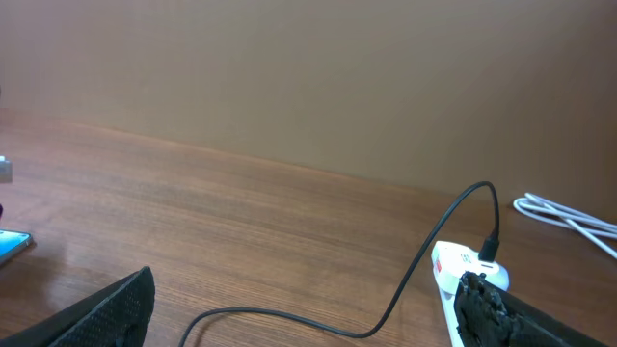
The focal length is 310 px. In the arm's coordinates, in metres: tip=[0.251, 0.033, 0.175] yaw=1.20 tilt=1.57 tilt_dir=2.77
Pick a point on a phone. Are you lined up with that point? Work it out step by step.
Phone: pixel (15, 240)
Where the gripper would land if it went straight down: below the picture
Gap right in the picture: about -0.292 m
Gap up in the picture: about 0.197 m
Picture right, in the arm's axes = (cos(yaw), sin(yaw)) = (cos(1.20), sin(1.20)) = (0.362, 0.932)
Picture up, in the arm's axes = (-sin(yaw), cos(yaw)) = (-0.932, 0.362)
Move = gap right * picture right + gap up * picture up = -0.292 * (0.362, 0.932) + 0.197 * (-0.932, 0.362) = (-0.289, -0.201) m
Goal = tip + move = (0.251, 0.033) + (-0.289, -0.201) = (-0.038, -0.168) m
Length of the move = sqrt((-0.289)^2 + (-0.201)^2) = 0.352 m
Lined up (within 0.02 m)? 0.352 >= 0.02, so no
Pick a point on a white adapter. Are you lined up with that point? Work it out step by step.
White adapter: pixel (455, 259)
Where the gripper would land if it went straight down: below the picture
Gap right in the picture: about 0.177 m
Gap up in the picture: about 0.191 m
Picture right, in the arm's axes = (cos(yaw), sin(yaw)) = (cos(1.20), sin(1.20)) = (0.362, 0.932)
Picture up, in the arm's axes = (-sin(yaw), cos(yaw)) = (-0.932, 0.362)
Move = gap right * picture right + gap up * picture up = 0.177 * (0.362, 0.932) + 0.191 * (-0.932, 0.362) = (-0.114, 0.234) m
Goal = tip + move = (0.251, 0.033) + (-0.114, 0.234) = (0.137, 0.267) m
Length of the move = sqrt((-0.114)^2 + 0.234^2) = 0.260 m
Lined up (within 0.02 m)? 0.260 >= 0.02, so no
